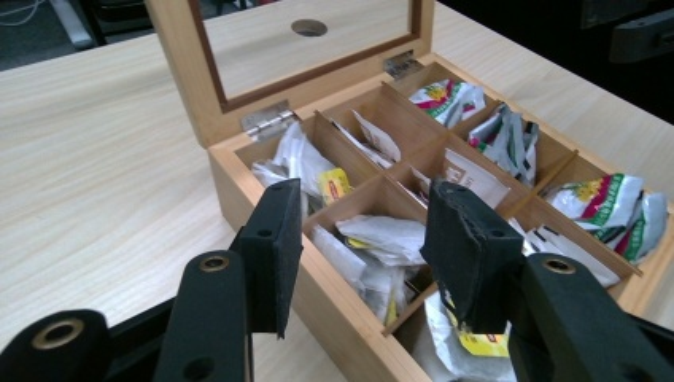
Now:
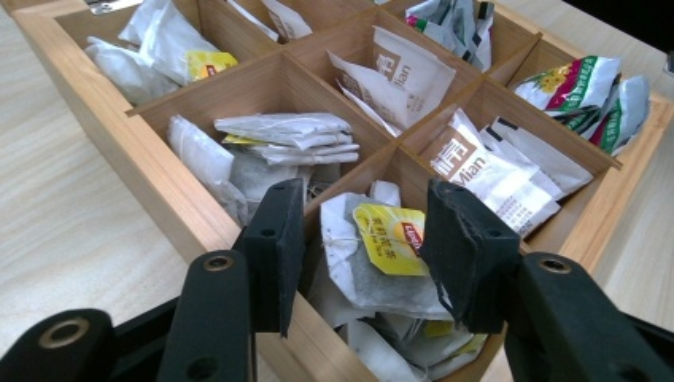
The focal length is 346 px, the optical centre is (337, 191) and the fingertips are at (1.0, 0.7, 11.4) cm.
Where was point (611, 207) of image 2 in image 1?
[633, 308]
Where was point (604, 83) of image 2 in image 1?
[629, 200]
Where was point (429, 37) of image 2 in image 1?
[488, 157]
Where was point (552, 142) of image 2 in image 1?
[586, 248]
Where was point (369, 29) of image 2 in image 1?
[442, 149]
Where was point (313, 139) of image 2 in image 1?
[412, 247]
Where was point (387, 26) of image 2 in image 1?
[455, 148]
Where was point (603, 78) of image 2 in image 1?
[628, 196]
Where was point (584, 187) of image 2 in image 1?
[613, 286]
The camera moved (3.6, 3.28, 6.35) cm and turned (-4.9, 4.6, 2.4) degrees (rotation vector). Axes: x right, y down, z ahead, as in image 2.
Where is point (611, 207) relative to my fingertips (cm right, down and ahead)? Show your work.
Same point in image 1: (633, 308)
Lens distortion: small
Without the rotation = (633, 308) rotated by (4.9, -4.6, -2.4) degrees = (586, 259)
Parallax in y = 259 − 207 = 52 px
Pixels from centre = 259 − 191 = 68 px
Depth = (focal length × move down − pixels from centre × move ahead) ÷ parallax = (346 × 3.28 − 68 × 6.35) ÷ 52 = (1134.88 − 431.8) ÷ 52 = 703.08 ÷ 52 = 13.5 cm
Right of the camera = (x − centre x) × depth ÷ focal length = (611 − 337) × 13.5 ÷ 346 = 10.7 cm
Down from the camera = (y − centre y) × depth ÷ focal length = (207 − 191) × 13.5 ÷ 346 = 0.6 cm
From the fingertips = (right, down, depth) − fingertips = (10.7, 0.6, 13.5) − (1.0, 0.7, 11.4) = (9.7, -0.1, 2.1) cm
Between the fingers? no
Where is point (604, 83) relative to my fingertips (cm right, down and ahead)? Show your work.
Same point in image 1: (629, 200)
Lens distortion: small
Without the rotation = (629, 200) rotated by (4.9, -4.6, -2.4) degrees = (585, 160)
Parallax in y = 160 − 83 = 77 px
Pixels from centre = 160 − 191 = -31 px
Depth = (focal length × move down − pixels from centre × move ahead) ÷ parallax = (346 × 3.28 − (-31) × 6.35) ÷ 77 = (1134.88 − (-196.85)) ÷ 77 = 1331.73 ÷ 77 = 17.3 cm
Right of the camera = (x − centre x) × depth ÷ focal length = (604 − 337) × 17.3 ÷ 346 = 13.4 cm
Down from the camera = (y − centre y) × depth ÷ focal length = (83 − 191) × 17.3 ÷ 346 = -5.4 cm
From the fingertips = (right, down, depth) − fingertips = (13.4, -5.4, 17.3) − (1.0, 0.7, 11.4) = (12.4, -6.1, 5.9) cm
Between the fingers? no
